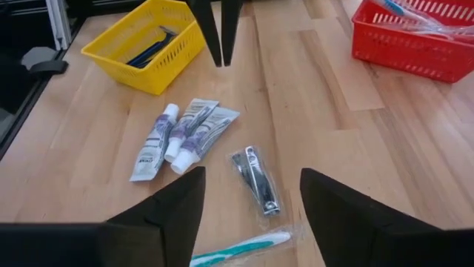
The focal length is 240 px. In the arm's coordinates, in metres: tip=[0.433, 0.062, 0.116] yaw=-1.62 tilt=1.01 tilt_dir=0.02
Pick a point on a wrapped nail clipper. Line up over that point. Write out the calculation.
Wrapped nail clipper: at (256, 182)
Spot straight below the gripper: (262, 240)
Error right in the image ≈ -0.002 m
Error up in the image ≈ 0.055 m
Image right, in the arm's axes = (cos(yaw), sin(yaw)) = (cos(-1.62), sin(-1.62)) = (-0.049, -0.999)
Image up, in the arm's axes = (-sin(yaw), cos(yaw)) = (0.999, -0.049)
Move = error right * image right + error up * image up = -0.002 * (-0.049, -0.999) + 0.055 * (0.999, -0.049) = (0.055, -0.001) m
Target = tip + move = (0.433, 0.062) + (0.055, -0.001) = (0.488, 0.061) m
Distance to move = sqrt(0.055^2 + (-0.001)^2) = 0.055 m
Lined up before moving (within 0.02 m)? 0.055 >= 0.02, so no
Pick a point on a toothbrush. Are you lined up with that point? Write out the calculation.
Toothbrush: at (237, 249)
Spot straight below the gripper: (262, 240)
Error right in the image ≈ -0.021 m
Error up in the image ≈ -0.007 m
Image right, in the arm's axes = (cos(yaw), sin(yaw)) = (cos(-1.62), sin(-1.62)) = (-0.049, -0.999)
Image up, in the arm's axes = (-sin(yaw), cos(yaw)) = (0.999, -0.049)
Move = error right * image right + error up * image up = -0.021 * (-0.049, -0.999) + (-0.007) * (0.999, -0.049) = (-0.006, 0.021) m
Target = tip + move = (0.433, 0.062) + (-0.006, 0.021) = (0.427, 0.083) m
Distance to move = sqrt((-0.006)^2 + 0.021^2) = 0.022 m
Lined up (within 0.02 m)? 0.022 >= 0.02, so no
